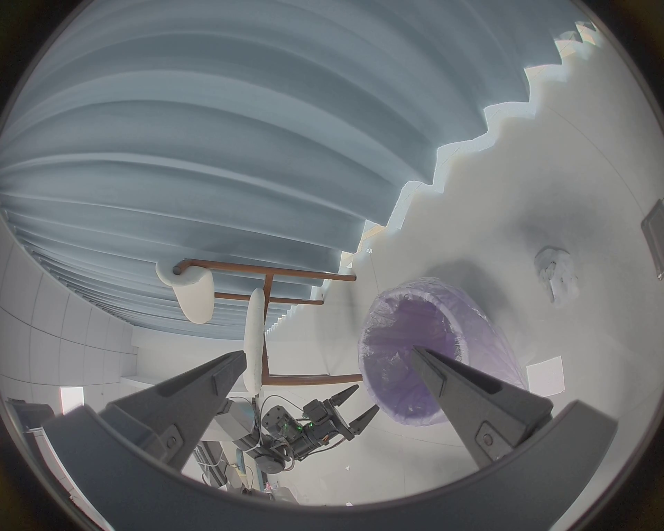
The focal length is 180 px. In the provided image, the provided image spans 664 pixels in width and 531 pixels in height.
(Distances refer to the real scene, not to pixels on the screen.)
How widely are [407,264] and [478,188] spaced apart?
32.0 centimetres

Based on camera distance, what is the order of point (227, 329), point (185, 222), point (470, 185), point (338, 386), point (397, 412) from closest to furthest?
point (397, 412) → point (470, 185) → point (185, 222) → point (338, 386) → point (227, 329)

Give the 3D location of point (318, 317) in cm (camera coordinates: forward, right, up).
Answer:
(109.9, -8.5, -32.0)

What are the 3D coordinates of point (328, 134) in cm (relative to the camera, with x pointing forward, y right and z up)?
(39.0, -0.9, 33.3)

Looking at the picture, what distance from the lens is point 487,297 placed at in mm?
339

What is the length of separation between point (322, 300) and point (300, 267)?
327 mm

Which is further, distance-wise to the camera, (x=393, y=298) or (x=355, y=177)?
(x=355, y=177)

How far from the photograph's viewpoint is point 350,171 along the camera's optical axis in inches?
19.79

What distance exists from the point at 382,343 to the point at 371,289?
375 millimetres

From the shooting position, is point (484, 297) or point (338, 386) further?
point (338, 386)

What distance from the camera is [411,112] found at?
0.349m

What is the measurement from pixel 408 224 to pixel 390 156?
10.37 inches

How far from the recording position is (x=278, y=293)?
3.478 feet

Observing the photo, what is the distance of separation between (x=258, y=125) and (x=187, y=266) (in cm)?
46.9

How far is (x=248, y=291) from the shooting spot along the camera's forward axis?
0.997m

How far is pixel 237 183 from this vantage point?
0.512 m

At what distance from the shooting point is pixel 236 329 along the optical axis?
2.274m

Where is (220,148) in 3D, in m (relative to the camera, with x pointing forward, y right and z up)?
(0.352, -0.276, 0.293)

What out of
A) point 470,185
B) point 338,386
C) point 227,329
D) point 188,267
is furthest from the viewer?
point 227,329

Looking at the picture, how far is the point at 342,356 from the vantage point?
817 mm

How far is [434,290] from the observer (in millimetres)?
257

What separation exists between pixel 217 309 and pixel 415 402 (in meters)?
1.815

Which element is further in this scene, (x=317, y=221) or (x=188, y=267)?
(x=317, y=221)
